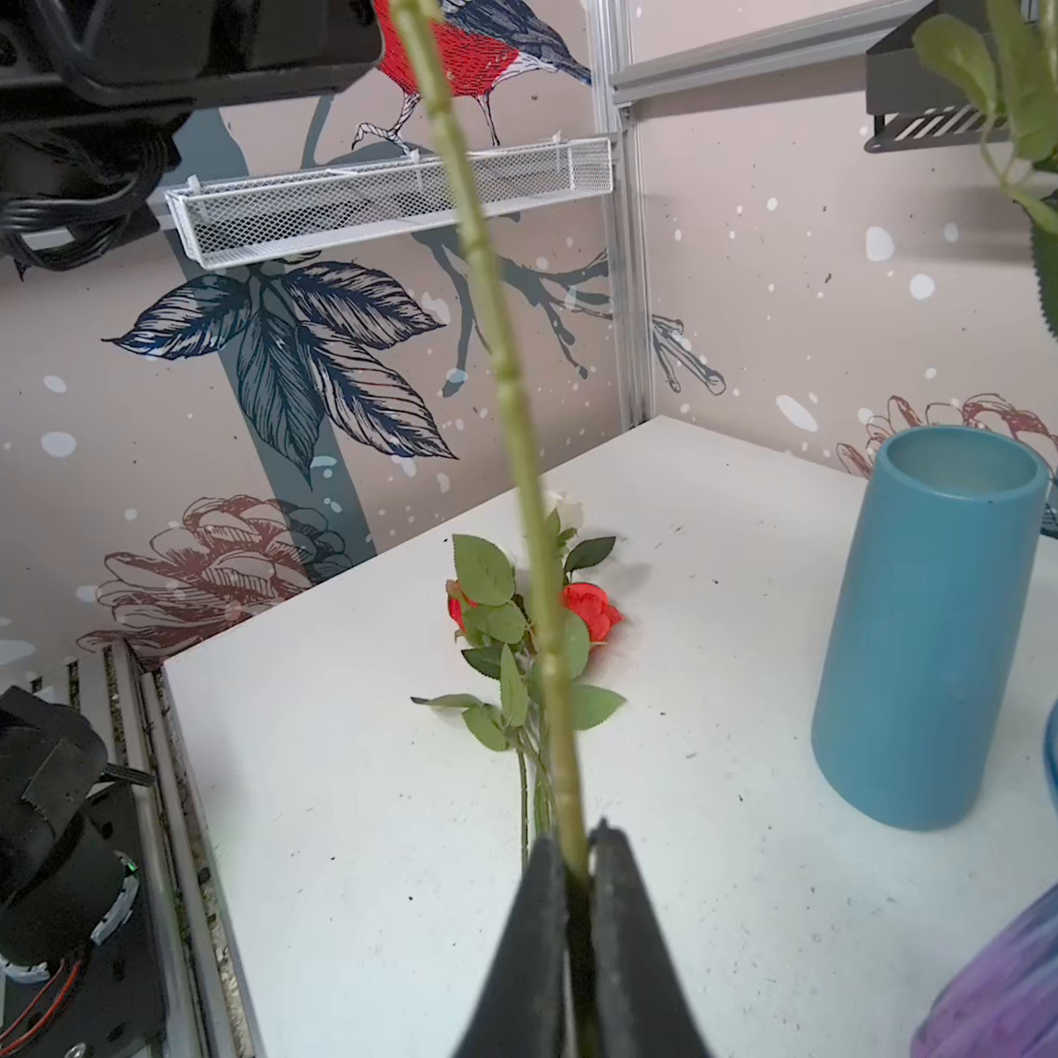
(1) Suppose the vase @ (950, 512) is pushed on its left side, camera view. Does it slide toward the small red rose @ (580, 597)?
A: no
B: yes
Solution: A: no
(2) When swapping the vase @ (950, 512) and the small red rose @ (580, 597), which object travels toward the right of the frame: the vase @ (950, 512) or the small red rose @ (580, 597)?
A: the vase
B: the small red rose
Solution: B: the small red rose
